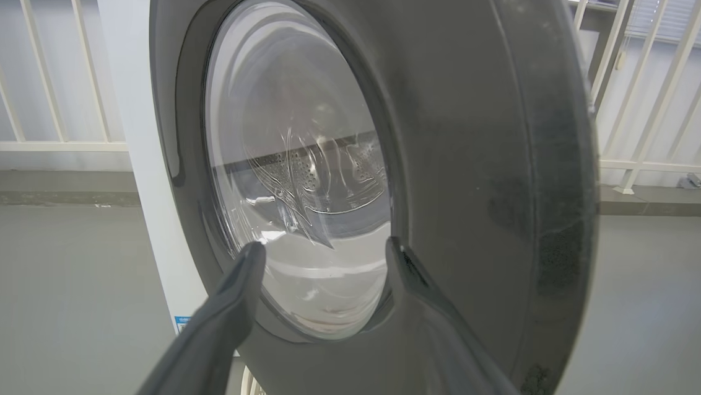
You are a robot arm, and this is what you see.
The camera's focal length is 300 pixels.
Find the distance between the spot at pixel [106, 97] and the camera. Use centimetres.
Roughly 107.4 centimetres from the viewpoint.
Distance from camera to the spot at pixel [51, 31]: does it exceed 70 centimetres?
yes
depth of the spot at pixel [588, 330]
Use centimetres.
Maybe 79.0 centimetres.
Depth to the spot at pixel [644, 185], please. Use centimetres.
It's roughly 157.2 centimetres from the lens.
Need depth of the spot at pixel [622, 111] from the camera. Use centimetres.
The camera is 135.6 centimetres from the spot at pixel [622, 111].
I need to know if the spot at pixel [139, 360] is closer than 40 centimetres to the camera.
no
